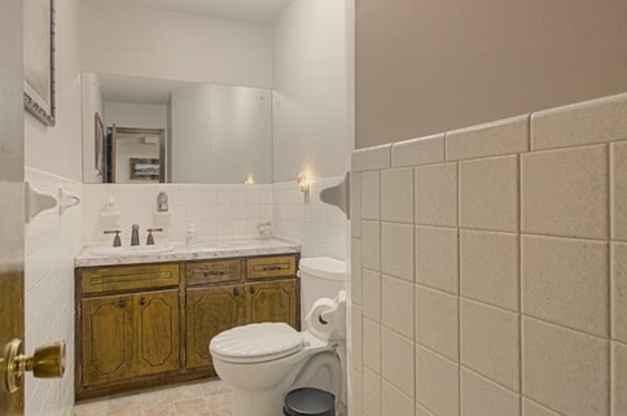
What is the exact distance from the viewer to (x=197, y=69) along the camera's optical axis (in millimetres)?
3039

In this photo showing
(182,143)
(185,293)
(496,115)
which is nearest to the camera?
(496,115)

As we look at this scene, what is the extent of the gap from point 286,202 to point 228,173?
0.53 metres

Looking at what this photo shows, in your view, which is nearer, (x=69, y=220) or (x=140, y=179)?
(x=69, y=220)

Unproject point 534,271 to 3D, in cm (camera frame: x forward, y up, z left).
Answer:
(59, -9, -30)

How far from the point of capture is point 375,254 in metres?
0.95

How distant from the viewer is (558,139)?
55 cm

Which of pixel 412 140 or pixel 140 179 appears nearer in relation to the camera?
pixel 412 140

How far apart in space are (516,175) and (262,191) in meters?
2.72

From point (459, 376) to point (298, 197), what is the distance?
2157mm

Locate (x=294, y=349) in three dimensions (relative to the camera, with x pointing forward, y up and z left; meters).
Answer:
(1.86, -0.62, 0.09)

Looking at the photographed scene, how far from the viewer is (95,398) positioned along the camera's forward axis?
2324 millimetres

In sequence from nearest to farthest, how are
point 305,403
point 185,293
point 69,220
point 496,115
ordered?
point 496,115
point 305,403
point 69,220
point 185,293

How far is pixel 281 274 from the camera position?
9.02 feet

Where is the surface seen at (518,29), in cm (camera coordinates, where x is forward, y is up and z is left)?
(62, 26, -30)

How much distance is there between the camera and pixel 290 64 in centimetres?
290

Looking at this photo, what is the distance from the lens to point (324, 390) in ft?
6.22

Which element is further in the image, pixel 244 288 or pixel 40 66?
pixel 244 288

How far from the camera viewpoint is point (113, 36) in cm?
280

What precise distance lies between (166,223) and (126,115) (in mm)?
809

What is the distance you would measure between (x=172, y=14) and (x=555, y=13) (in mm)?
2947

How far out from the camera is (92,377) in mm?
2285

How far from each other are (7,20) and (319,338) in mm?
1728
